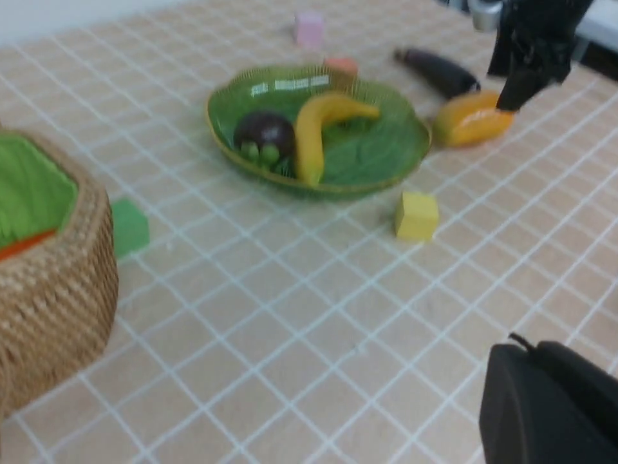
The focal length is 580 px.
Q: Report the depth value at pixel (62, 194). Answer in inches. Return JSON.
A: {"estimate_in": 16.3}
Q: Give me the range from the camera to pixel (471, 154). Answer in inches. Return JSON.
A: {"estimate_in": 29.0}
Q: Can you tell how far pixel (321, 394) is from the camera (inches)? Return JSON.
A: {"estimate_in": 17.6}
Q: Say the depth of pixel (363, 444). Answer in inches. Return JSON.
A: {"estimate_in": 16.6}
